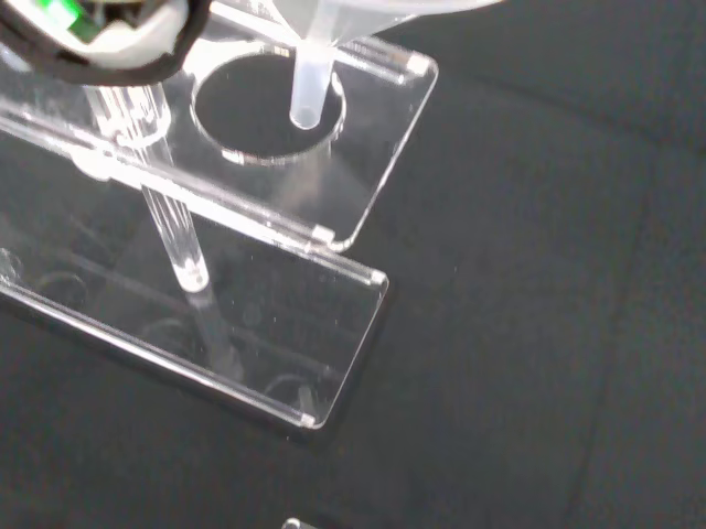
3D distance between the spot at pixel (95, 385) and the spot at pixel (423, 417): 169 millimetres
the spot at pixel (134, 320) observed depth: 363 millimetres
the spot at pixel (126, 390) camera distance: 346 millimetres
